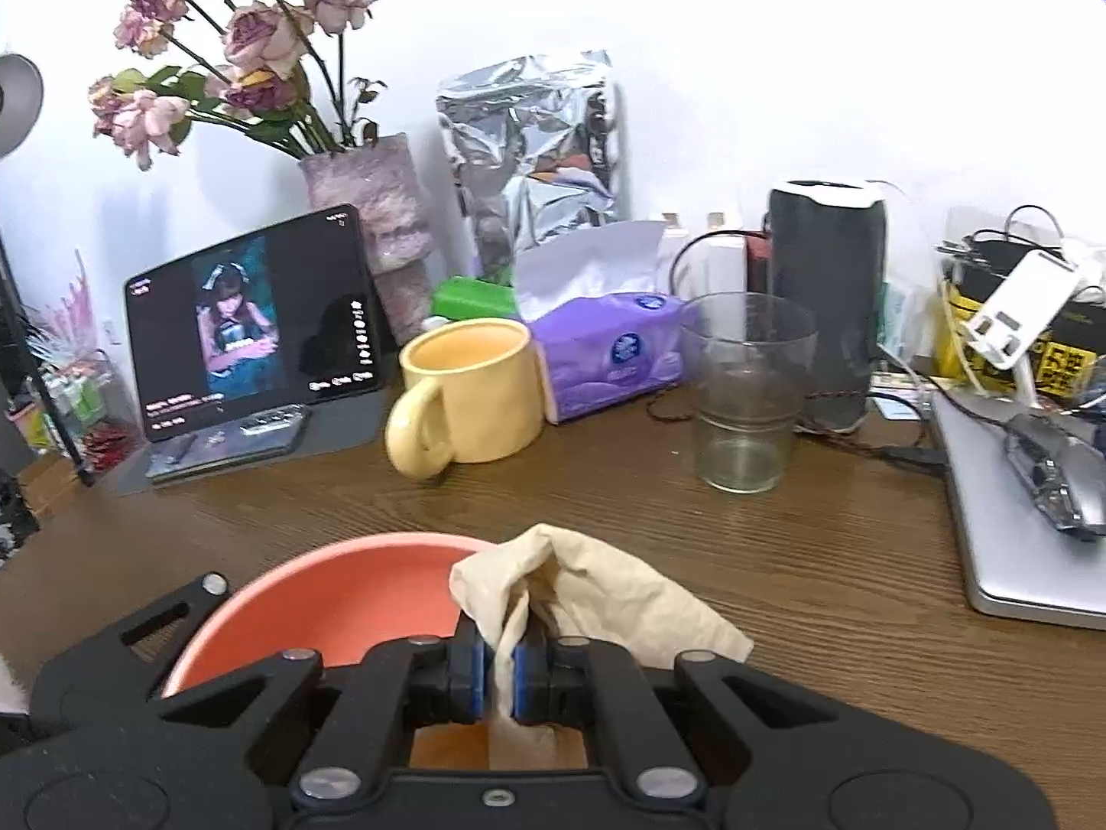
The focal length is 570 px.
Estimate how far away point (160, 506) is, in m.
0.453
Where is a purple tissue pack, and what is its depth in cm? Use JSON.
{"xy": [609, 349], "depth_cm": 41.4}
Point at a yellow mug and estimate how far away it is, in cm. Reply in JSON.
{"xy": [473, 400], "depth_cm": 38.4}
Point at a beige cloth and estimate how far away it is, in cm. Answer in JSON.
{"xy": [583, 587], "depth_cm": 11.8}
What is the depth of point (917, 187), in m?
0.366
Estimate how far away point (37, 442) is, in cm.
177.2
